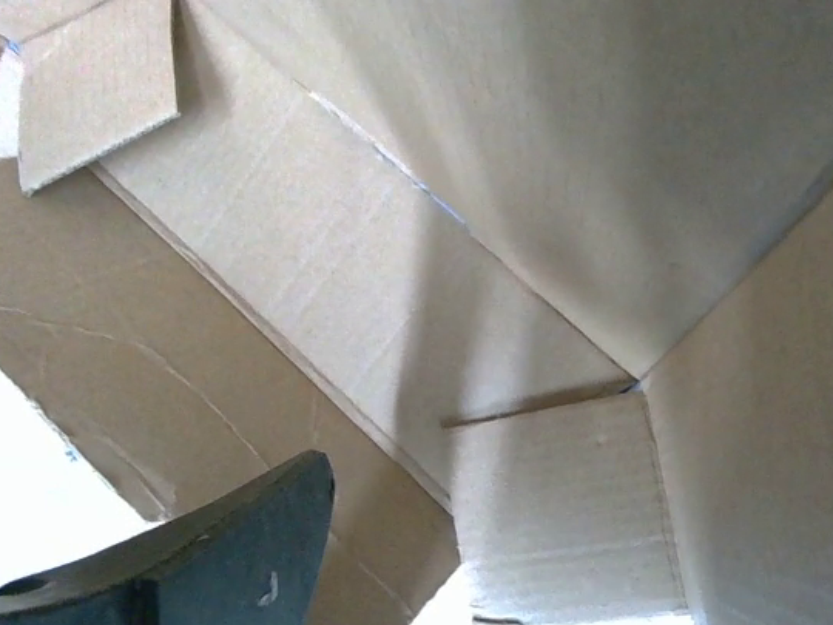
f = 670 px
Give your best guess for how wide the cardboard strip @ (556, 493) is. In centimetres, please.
5.5 cm

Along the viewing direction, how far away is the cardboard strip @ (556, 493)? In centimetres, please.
16.9 cm

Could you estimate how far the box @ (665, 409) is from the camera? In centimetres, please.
15.6 cm

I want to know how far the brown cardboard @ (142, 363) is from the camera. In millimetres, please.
169 mm

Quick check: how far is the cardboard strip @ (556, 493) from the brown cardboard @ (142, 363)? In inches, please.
4.3 in

